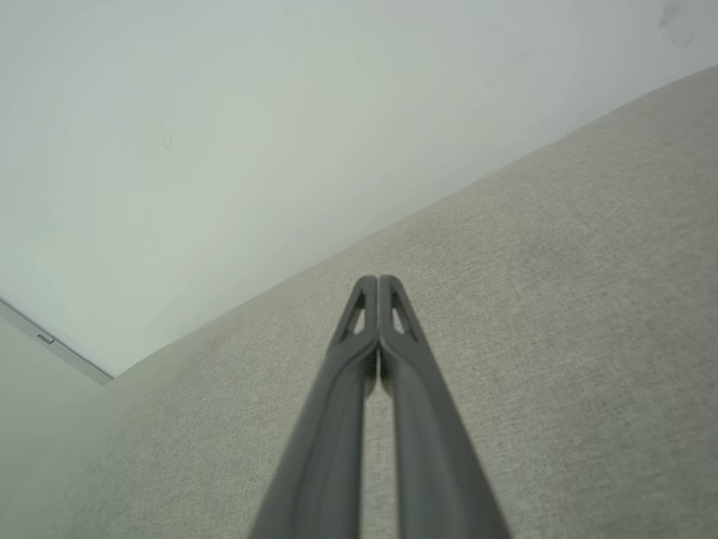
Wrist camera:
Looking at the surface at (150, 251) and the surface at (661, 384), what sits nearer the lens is the surface at (661, 384).
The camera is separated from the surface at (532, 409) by 18.7cm.
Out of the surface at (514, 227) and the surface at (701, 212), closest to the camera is the surface at (701, 212).
